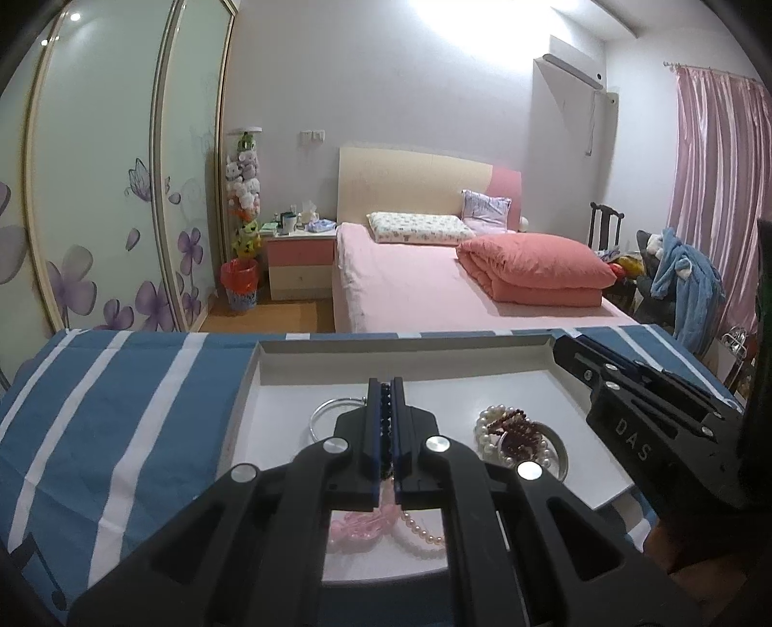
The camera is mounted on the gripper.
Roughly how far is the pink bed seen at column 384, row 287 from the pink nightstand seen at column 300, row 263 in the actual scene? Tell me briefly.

Around 33.2 inches.

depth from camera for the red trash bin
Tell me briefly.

65.9 inches.

